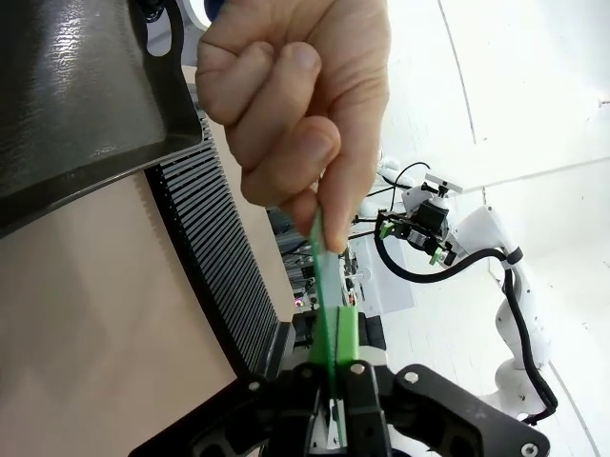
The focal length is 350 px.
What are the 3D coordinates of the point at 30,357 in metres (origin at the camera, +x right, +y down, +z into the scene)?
(-0.194, 0.088, 0.178)

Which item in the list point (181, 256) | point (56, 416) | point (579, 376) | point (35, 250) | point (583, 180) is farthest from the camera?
point (583, 180)

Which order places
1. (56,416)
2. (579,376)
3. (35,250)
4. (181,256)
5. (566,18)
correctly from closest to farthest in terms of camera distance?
(56,416), (35,250), (181,256), (579,376), (566,18)

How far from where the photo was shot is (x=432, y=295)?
442.7 centimetres

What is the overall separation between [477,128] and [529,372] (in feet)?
12.688

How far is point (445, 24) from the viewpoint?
10.631 feet

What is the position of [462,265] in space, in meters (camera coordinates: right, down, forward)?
(0.320, 0.065, 0.654)

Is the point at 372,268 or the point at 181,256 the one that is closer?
the point at 181,256

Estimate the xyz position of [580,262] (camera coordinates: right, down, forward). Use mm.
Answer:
(3951, 415, 3830)

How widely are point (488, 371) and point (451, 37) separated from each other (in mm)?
3722

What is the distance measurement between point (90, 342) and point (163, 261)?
14.9 centimetres

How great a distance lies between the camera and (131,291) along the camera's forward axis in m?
0.311

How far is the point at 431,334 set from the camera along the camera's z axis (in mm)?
3807

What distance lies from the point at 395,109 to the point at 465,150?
3.410 feet

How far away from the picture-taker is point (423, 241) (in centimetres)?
59.4

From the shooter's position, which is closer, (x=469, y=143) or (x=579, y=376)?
(x=579, y=376)

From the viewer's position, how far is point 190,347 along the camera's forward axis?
0.387 meters

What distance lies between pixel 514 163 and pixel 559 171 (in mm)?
793

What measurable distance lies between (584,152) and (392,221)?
496.6 centimetres

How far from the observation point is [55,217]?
233 mm

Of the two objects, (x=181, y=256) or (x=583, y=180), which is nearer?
(x=181, y=256)

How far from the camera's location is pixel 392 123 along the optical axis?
380.9cm

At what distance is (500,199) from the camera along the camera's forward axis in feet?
13.444
